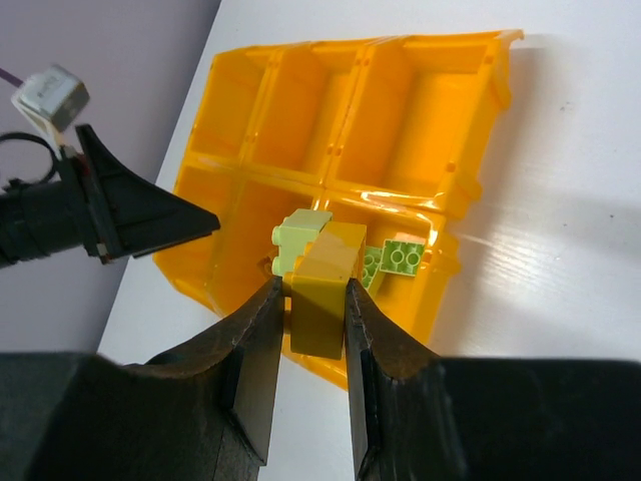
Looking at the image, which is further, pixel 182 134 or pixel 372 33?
pixel 182 134

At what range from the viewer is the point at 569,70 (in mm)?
337

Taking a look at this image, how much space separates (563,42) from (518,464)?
1.362ft

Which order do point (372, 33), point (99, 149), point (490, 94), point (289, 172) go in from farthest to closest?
point (372, 33)
point (289, 172)
point (490, 94)
point (99, 149)

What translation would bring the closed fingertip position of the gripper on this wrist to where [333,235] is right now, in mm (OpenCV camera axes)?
(7, -20, 30)

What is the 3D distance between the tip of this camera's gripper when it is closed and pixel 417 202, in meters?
0.19

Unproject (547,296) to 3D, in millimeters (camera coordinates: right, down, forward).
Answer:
(178, 47, 318)

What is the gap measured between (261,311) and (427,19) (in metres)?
0.43

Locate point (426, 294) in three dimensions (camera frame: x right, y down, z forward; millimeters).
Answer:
(77, 44, 308)

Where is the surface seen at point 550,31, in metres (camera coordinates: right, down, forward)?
(0.201, -0.187, 0.351)

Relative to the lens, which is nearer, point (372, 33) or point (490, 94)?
point (490, 94)

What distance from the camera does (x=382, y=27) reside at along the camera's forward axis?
460mm

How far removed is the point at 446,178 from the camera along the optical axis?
0.989ft

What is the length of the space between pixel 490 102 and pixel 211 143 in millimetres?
353

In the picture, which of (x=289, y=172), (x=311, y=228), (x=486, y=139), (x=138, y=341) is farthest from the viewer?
(x=138, y=341)

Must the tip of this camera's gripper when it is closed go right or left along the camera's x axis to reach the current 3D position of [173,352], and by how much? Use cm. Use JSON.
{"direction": "left", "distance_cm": 2.6}

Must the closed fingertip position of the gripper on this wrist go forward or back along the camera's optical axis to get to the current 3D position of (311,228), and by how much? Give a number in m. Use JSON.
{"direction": "forward", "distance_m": 0.031}

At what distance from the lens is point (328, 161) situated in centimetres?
37.1

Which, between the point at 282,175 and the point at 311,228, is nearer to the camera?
the point at 311,228

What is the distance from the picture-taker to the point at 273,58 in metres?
0.44

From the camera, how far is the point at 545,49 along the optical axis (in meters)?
0.35

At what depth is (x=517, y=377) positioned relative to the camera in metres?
0.03

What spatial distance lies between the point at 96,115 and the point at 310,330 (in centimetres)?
64.5

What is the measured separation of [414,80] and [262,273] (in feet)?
0.92

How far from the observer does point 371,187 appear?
34.0 centimetres

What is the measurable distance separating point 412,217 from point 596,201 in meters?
0.15

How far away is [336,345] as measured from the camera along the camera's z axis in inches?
5.59
